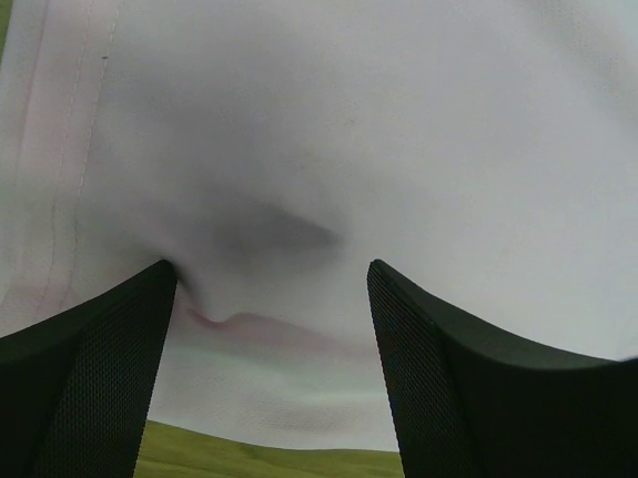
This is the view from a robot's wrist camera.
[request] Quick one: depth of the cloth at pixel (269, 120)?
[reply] The distance from the camera to the cloth is 5.6 inches.
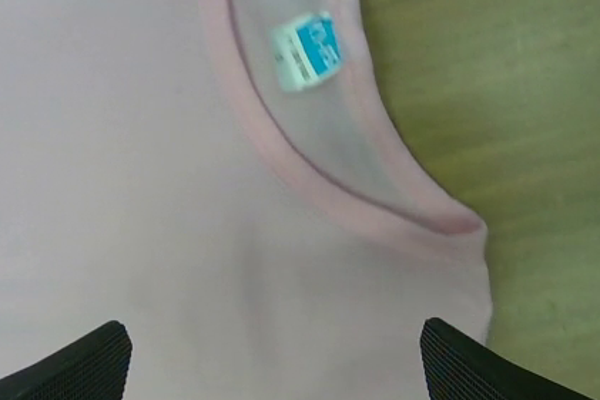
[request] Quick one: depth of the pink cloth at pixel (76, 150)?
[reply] The distance from the camera to the pink cloth is 10.1 inches.
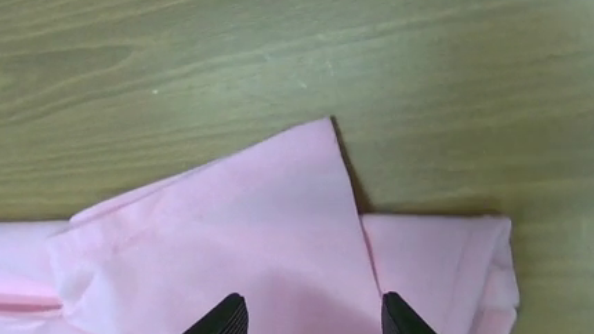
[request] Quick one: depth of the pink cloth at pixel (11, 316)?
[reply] The distance from the camera to the pink cloth is 12.4 inches.
